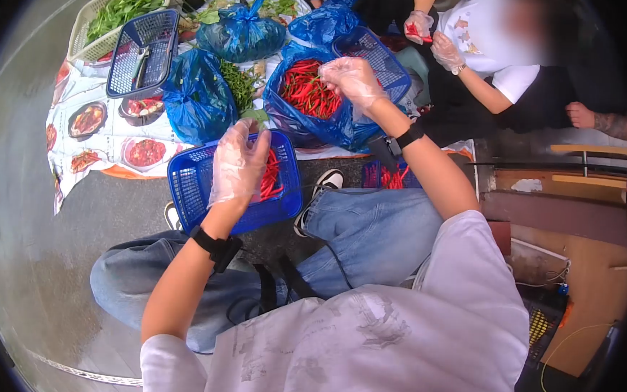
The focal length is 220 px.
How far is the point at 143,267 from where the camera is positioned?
0.277 metres

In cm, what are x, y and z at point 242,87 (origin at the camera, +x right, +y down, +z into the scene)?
(-24.6, -38.2, 68.6)

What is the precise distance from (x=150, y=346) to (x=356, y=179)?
0.857 m

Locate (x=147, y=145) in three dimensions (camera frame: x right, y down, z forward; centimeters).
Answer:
(-58.2, -18.3, 60.4)

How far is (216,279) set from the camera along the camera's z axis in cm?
38.2

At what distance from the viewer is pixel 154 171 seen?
2.007 feet

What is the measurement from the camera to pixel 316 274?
467mm

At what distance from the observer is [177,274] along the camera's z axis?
0.253 metres

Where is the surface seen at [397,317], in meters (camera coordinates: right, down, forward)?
(0.109, 0.154, 0.239)

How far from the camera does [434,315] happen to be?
0.668 feet

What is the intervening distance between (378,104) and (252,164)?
8.88 inches

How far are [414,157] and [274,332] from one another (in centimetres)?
34.5

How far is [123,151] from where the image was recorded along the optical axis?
1.857 feet

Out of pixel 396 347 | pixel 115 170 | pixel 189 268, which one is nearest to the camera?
pixel 396 347

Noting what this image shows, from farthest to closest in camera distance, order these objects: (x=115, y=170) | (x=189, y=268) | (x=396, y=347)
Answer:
(x=115, y=170) > (x=189, y=268) > (x=396, y=347)

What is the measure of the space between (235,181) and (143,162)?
22.34 inches

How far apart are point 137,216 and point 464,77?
1.199 meters

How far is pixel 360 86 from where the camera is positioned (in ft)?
1.097

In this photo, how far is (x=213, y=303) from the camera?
344mm

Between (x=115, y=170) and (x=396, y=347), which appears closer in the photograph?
(x=396, y=347)

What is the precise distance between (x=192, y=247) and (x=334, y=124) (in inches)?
23.33

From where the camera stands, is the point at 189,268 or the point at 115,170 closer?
the point at 189,268
